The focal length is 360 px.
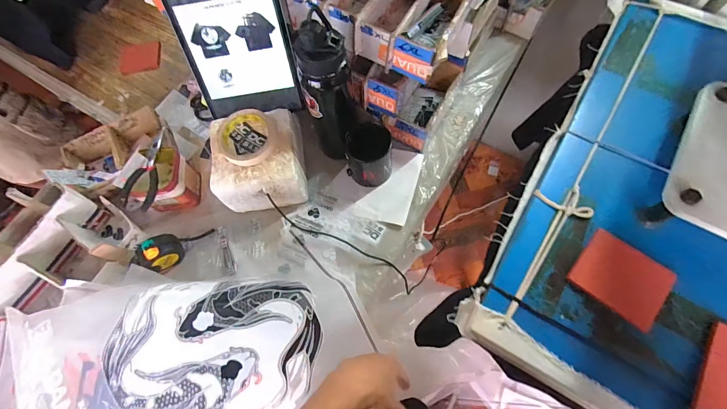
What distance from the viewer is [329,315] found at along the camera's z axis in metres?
0.626

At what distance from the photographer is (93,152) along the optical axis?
695 millimetres

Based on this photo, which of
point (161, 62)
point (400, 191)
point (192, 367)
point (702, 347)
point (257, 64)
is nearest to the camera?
point (702, 347)

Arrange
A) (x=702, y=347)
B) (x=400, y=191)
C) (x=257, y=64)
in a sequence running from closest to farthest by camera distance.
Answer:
(x=702, y=347), (x=257, y=64), (x=400, y=191)

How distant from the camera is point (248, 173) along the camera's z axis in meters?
0.571

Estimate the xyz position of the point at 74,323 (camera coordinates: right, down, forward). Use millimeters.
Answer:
(-404, 167, 503)

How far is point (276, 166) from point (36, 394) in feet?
1.457

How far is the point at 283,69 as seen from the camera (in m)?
0.583

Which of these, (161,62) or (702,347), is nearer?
(702,347)

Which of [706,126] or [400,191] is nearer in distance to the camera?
[706,126]

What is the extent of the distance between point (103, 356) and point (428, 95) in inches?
26.76

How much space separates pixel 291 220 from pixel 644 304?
51.7cm

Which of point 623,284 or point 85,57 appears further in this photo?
point 85,57

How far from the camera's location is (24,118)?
931mm

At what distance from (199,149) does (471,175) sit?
3.471ft

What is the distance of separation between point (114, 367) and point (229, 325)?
0.506ft

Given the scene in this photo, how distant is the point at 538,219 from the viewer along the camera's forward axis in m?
0.446

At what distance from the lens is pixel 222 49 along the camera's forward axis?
55.5 cm

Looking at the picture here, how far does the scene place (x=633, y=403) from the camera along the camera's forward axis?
367mm

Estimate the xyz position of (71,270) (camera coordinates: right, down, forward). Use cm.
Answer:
(-50.9, 11.4, 62.7)

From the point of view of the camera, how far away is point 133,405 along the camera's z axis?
474mm

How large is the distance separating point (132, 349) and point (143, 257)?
6.13 inches

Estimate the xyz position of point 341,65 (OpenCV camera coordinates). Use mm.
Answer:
(-32, -197, 509)
